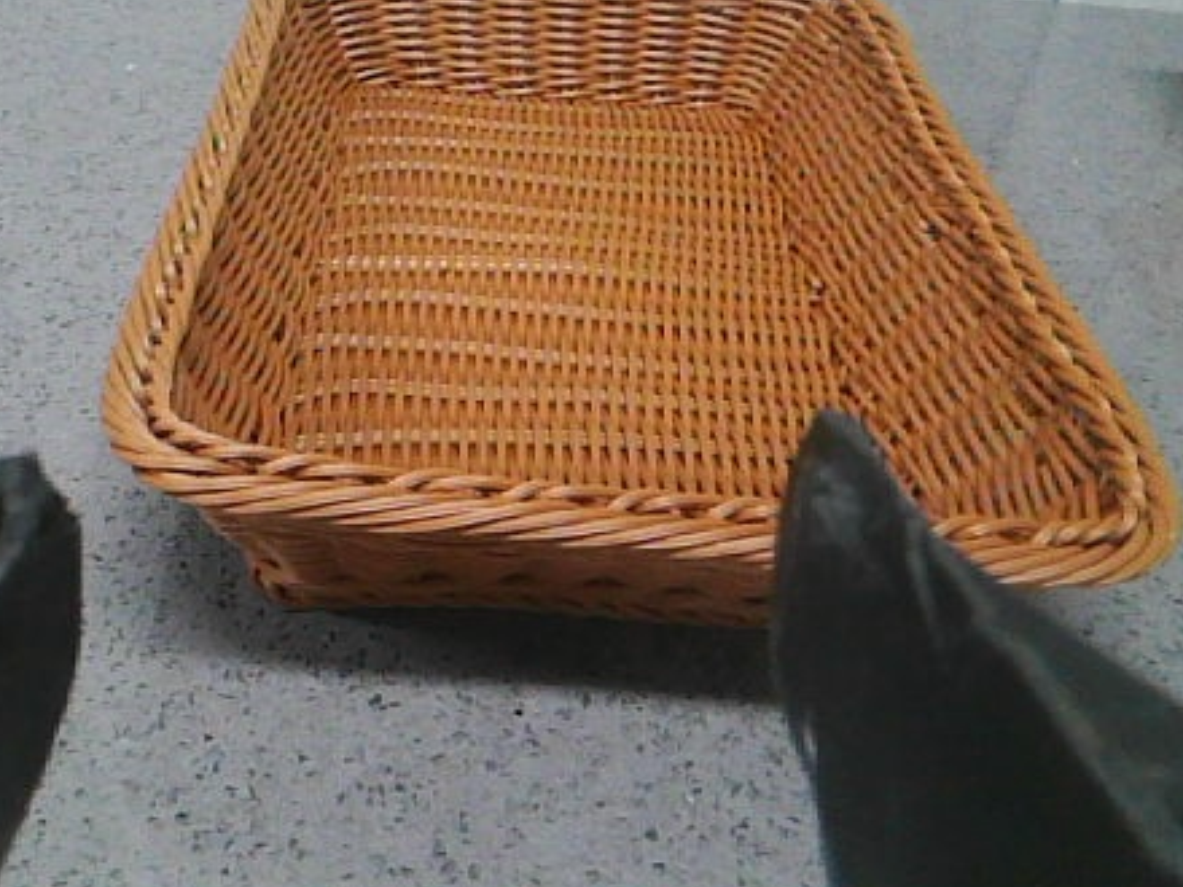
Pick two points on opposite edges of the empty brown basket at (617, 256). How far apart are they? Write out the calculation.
Real size ≈ 24.2 cm
Edges: (146, 260), (1059, 294)
Apparent size = √((1059 - 146)² + (294 - 260)²) = 914 px
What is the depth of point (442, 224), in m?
0.47
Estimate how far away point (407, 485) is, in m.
0.27
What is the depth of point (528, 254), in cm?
45.5
